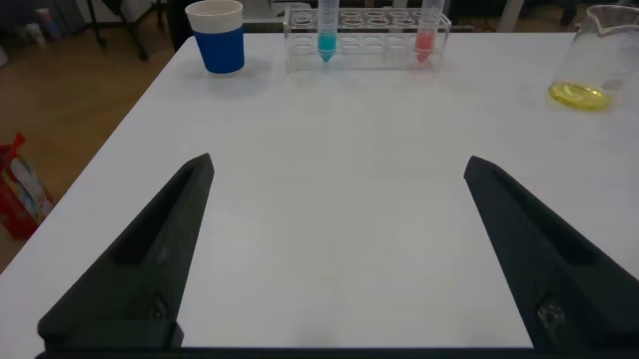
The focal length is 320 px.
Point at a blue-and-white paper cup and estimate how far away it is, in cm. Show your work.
Pixel: (221, 45)
Opposite edges: (196, 37), (243, 35)
Size in the image = √((243 − 196)² + (37 − 35)²) = 47 px
Physical size ≈ 6.4 cm
Distance = focal length × physical size ÷ size in the image = 320 × 6.4 ÷ 47 = 43.6 cm
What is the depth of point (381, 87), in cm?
46.4
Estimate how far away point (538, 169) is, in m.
0.336
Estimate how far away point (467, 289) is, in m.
0.240
